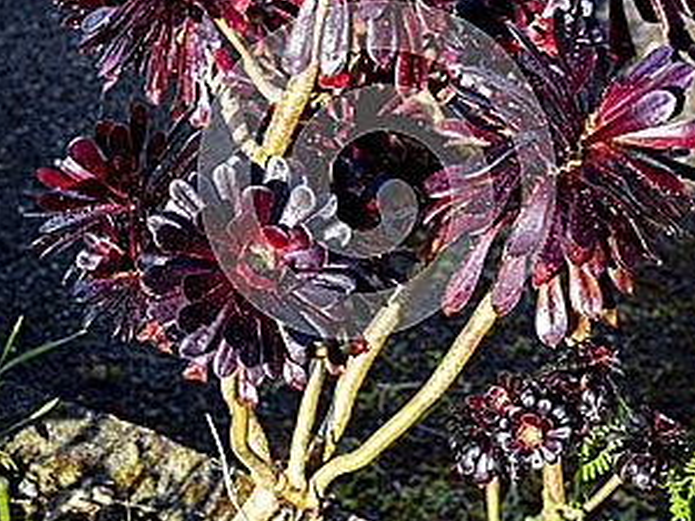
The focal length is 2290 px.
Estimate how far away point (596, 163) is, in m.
1.176
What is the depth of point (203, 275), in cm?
117.9
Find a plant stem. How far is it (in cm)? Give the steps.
Location: (414, 403)
Endpoints: (314, 501), (493, 310)
Size in the image = √((493 − 314)² + (501 − 310)²) = 262 px
True size ≈ 15.2 cm
Distance from the camera = focal length × true size ÷ size in the image = 2290 × 15.2 ÷ 262 = 132.9 cm
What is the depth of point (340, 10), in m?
1.162
